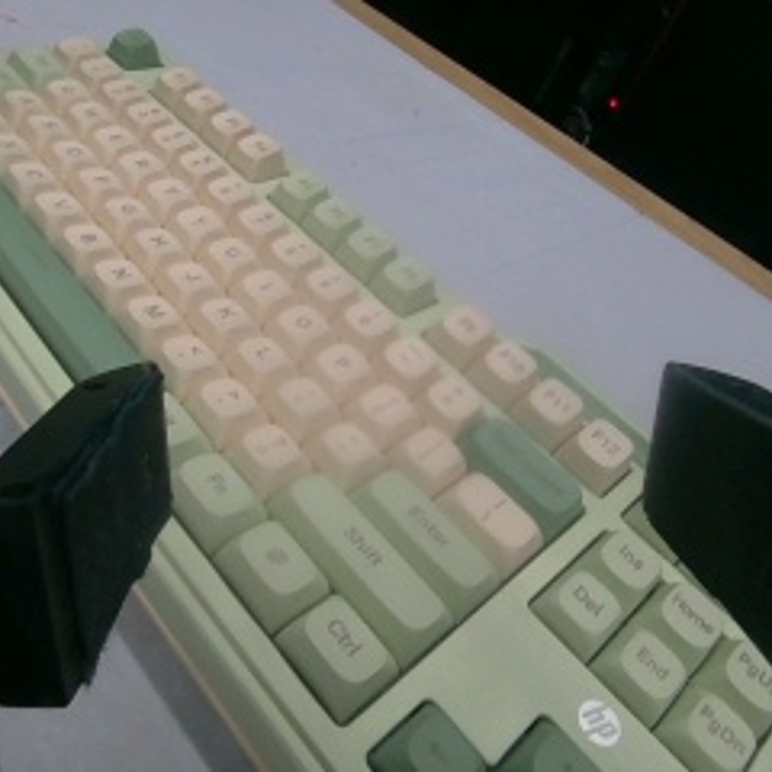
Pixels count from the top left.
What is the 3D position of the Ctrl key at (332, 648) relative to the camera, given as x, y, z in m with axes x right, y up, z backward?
(-0.004, -0.055, -0.147)

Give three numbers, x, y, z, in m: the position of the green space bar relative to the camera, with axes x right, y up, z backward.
(-0.073, 0.013, -0.189)

